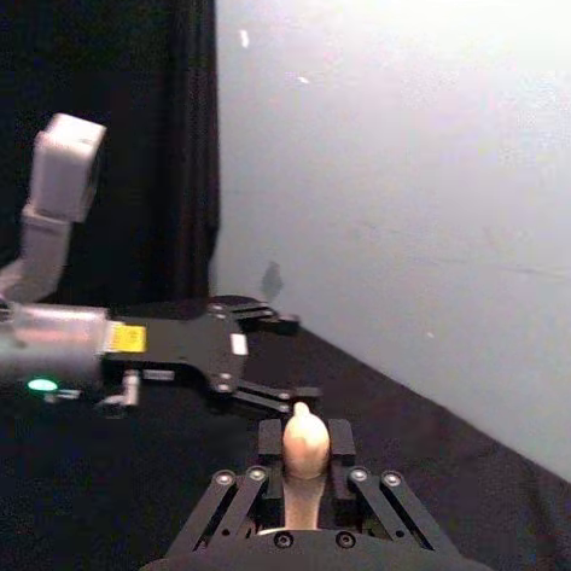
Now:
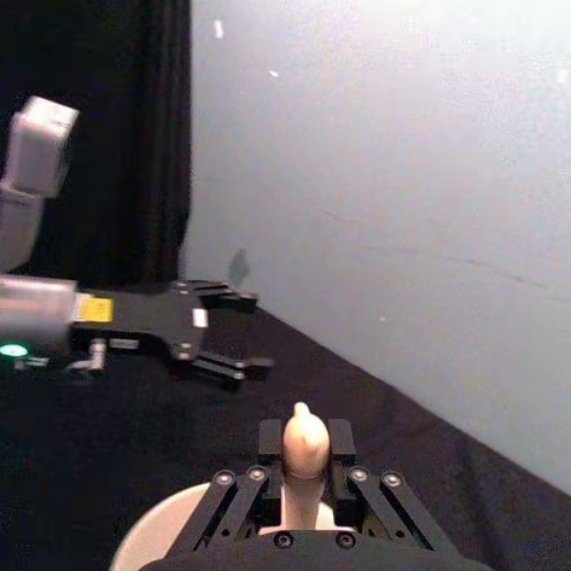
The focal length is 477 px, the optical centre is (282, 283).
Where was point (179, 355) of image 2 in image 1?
[218, 387]
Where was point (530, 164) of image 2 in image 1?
out of view
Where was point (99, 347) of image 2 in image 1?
[133, 379]
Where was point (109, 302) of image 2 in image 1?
[142, 330]
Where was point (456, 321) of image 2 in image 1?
[512, 336]
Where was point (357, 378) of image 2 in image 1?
[403, 397]
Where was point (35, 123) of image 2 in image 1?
[60, 143]
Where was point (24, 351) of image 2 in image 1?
[54, 386]
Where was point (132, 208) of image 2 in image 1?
[161, 222]
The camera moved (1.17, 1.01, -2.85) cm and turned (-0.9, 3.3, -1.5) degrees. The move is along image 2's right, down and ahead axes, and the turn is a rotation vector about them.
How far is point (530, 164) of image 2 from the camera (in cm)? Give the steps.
Same point in image 1: out of view, so can't triangulate
Estimated depth ≈ 44.0 cm
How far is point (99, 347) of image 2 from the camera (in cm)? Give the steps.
Same point in image 1: (133, 379)
Lens distortion: small
Without the rotation = (133, 379) rotated by (0.9, -3.3, 1.5) degrees = (100, 369)
Disparity in y = 369 - 347 = 22 px
Pixels from centre = 369 - 283 = 86 px
Depth = (focal length × move down - pixels from centre × move ahead) / disparity = (477 × 1.01 - 86 × (-2.85)) / 22 = (481.77 - (-245.1)) / 22 = 726.87 / 22 = 33.0 cm
